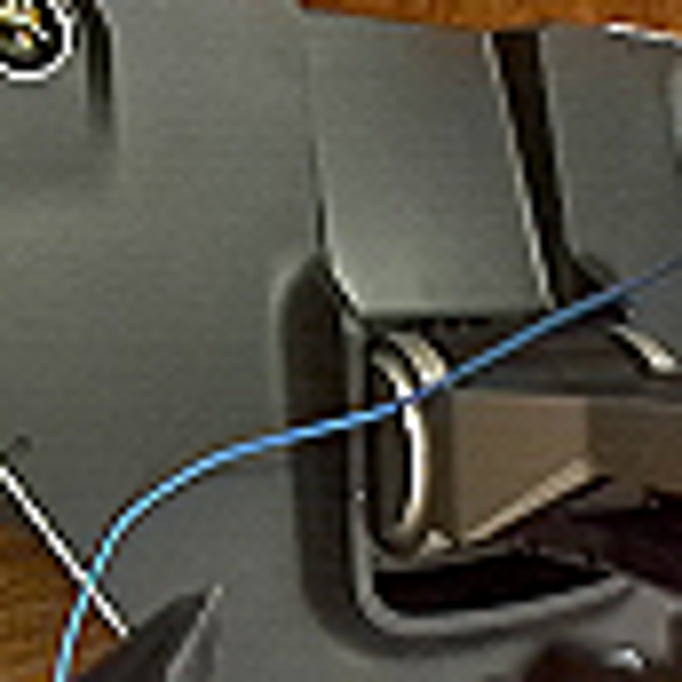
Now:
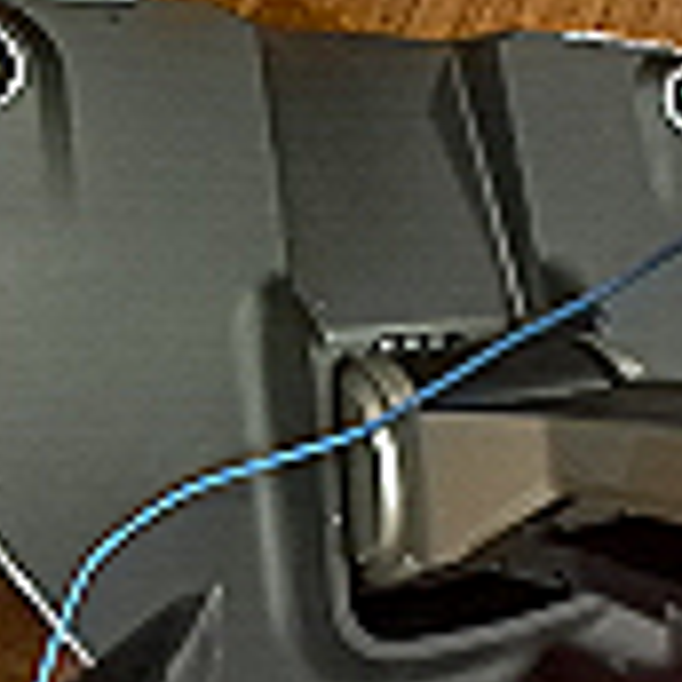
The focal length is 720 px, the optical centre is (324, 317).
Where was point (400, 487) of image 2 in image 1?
[429, 464]
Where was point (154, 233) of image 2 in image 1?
[193, 207]
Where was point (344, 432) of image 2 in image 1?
[375, 408]
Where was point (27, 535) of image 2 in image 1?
[59, 495]
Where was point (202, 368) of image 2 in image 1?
[234, 342]
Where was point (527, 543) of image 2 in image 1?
[559, 521]
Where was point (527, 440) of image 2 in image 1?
[564, 419]
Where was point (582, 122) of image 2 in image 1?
[620, 117]
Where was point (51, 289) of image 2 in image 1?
[91, 257]
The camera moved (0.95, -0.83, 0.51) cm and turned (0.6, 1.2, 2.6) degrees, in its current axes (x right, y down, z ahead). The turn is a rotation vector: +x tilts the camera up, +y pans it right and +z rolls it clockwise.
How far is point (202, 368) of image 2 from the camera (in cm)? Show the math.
Match in image 1: (234, 342)
Lens distortion: small
Without the rotation = (234, 342) rotated by (-0.6, -1.2, -2.6) degrees = (220, 354)
Shift in x = 220 - 202 = 18 px
Pixels from centre = 220 - 324 = -104 px
Depth = (focal length * move right - pixels from centre * move ahead) / shift = (720 * 0.95 - (-104) * 0.51) / 18 = (684 - (-53.04)) / 18 = 737.04 / 18 = 40.9 cm
